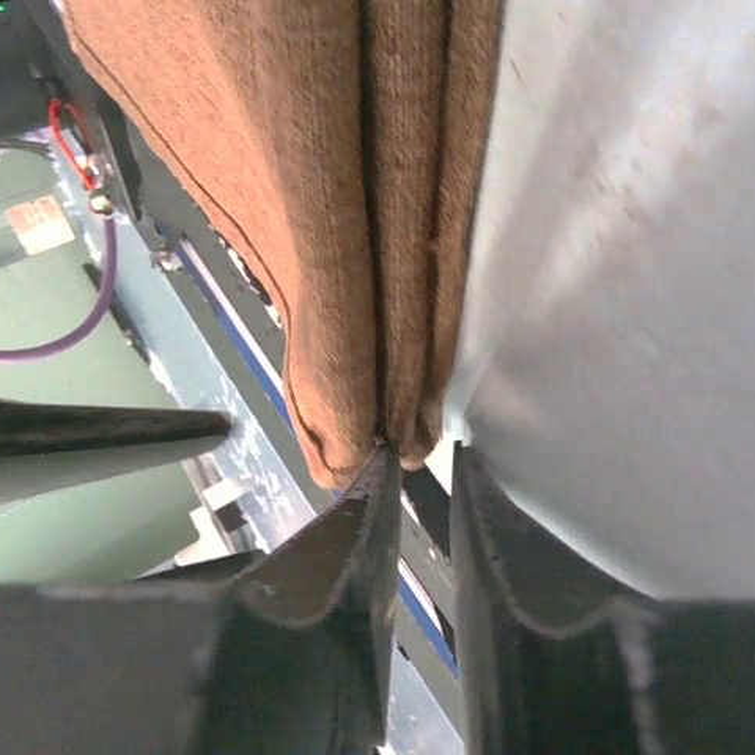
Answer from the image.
1. How far are the gripper fingertips from the cloth near (307, 106)? Report lengths in inches. Just the number.
3.2
